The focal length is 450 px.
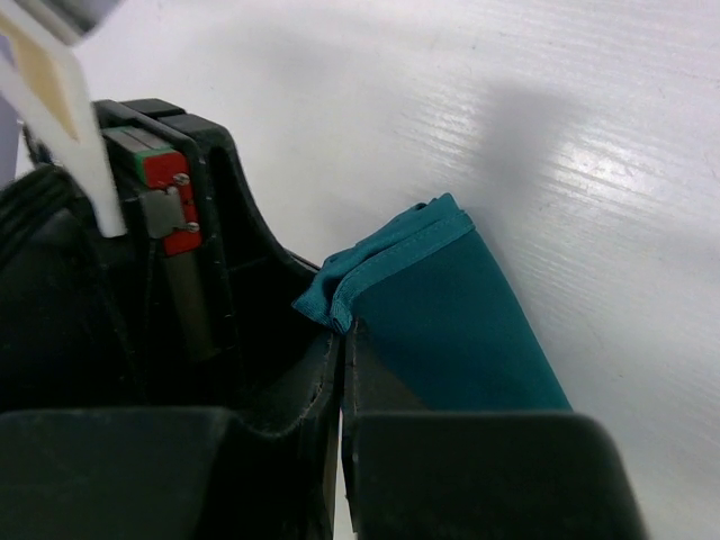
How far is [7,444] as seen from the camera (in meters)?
0.033

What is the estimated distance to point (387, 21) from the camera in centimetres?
19.6

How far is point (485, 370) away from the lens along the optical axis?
6.66 inches

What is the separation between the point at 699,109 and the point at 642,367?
8.3 cm

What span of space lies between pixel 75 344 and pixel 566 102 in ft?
0.540

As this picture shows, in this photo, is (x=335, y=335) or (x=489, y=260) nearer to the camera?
(x=335, y=335)

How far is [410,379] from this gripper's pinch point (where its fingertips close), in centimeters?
3.6

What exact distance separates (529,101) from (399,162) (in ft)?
0.191

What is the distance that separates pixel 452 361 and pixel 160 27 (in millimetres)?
296

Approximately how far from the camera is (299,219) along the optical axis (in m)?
0.235

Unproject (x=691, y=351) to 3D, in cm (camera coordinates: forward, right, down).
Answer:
(13.9, 10.4, 2.5)

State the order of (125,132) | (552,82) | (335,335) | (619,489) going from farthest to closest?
(552,82) > (335,335) > (125,132) > (619,489)

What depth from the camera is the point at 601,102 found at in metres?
0.149

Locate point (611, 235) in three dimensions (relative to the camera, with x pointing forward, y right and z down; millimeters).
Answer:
(150, 85, -13)

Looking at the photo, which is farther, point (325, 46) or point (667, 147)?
point (325, 46)

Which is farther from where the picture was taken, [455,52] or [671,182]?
[455,52]

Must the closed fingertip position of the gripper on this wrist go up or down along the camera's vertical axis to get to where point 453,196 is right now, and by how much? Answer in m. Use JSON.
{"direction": "up", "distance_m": 0.051}

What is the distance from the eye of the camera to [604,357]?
0.505ft

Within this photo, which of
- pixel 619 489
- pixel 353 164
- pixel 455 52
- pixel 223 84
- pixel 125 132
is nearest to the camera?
pixel 619 489

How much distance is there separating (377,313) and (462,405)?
4.9 centimetres

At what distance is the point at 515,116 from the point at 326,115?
0.094 metres

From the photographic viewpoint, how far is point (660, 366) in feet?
0.473

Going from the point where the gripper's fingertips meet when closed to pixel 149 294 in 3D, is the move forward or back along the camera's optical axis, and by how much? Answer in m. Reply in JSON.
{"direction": "back", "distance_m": 0.053}

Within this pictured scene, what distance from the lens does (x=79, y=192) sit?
0.089 metres

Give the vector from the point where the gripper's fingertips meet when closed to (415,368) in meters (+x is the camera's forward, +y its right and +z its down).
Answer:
(0.018, 0.025, 0.017)

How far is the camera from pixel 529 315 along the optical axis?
168 millimetres

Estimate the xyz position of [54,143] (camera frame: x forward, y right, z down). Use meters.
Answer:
(0.086, -0.060, -0.025)
